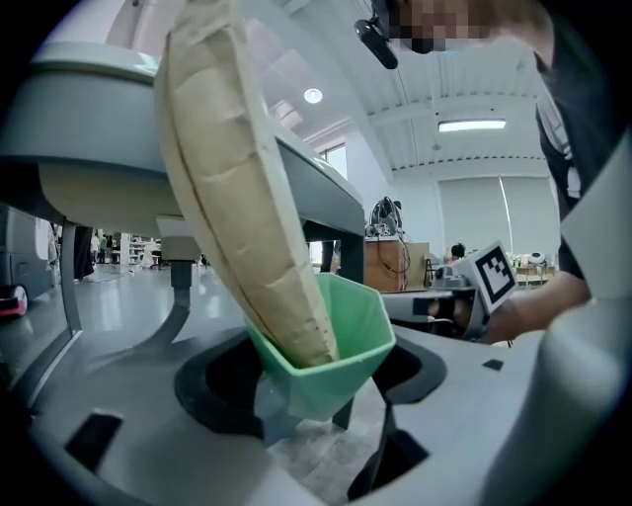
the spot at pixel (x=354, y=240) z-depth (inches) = 15
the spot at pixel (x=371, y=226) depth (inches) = 42
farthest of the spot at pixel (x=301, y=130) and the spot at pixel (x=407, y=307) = spot at pixel (x=301, y=130)
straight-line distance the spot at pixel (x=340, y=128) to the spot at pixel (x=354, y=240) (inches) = 232
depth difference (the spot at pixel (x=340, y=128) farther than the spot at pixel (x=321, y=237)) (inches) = 153
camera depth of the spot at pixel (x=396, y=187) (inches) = 133
